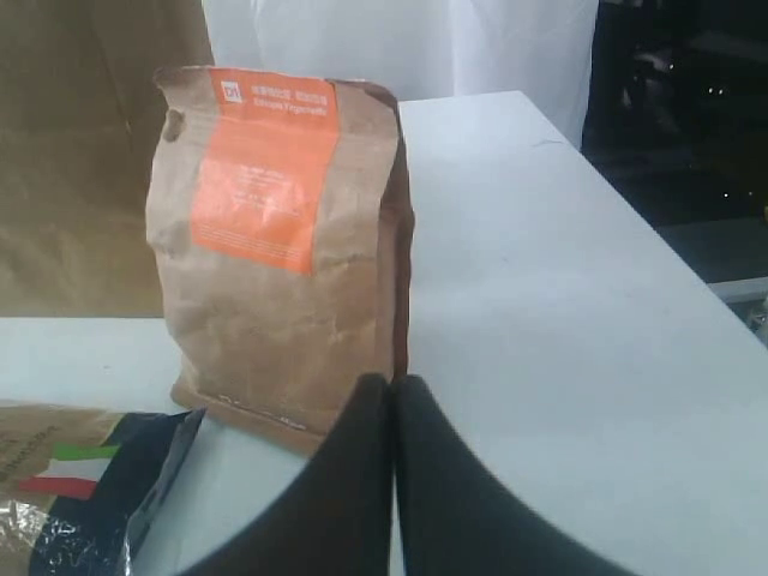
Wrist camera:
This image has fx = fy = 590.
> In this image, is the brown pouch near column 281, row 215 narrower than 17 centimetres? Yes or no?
Yes.
